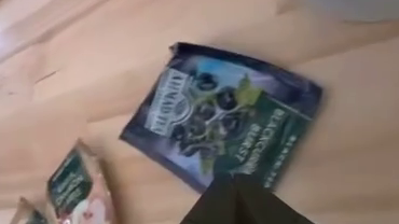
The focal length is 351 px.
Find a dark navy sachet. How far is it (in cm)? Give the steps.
Pixel: (222, 117)
Endpoints: (157, 80), (290, 156)
Span in the image = √((290 − 157)² + (156 − 80)²) = 153 px
Real span ≈ 6.3 cm
Distance from the camera = focal length × real span ÷ span in the image = 351 × 6.3 ÷ 153 = 14.5 cm
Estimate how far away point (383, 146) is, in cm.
11.7
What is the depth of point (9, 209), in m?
0.260
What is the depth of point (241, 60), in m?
0.142
